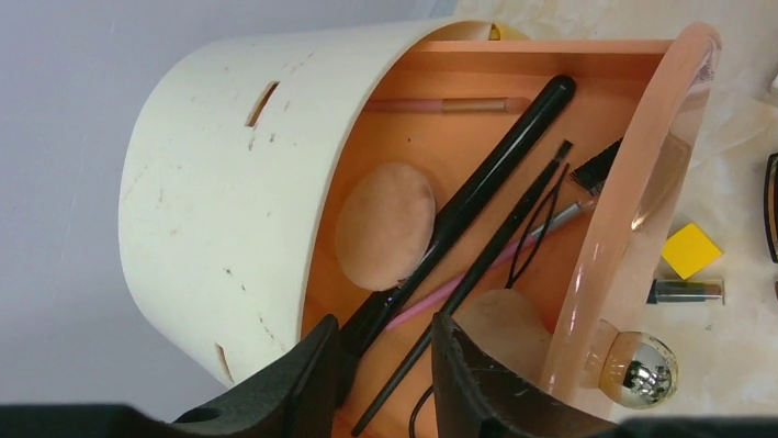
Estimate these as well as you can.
need to line the fingers up with the yellow block at (x=689, y=251), which way, left or right? Format: JSON
=> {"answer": "right"}
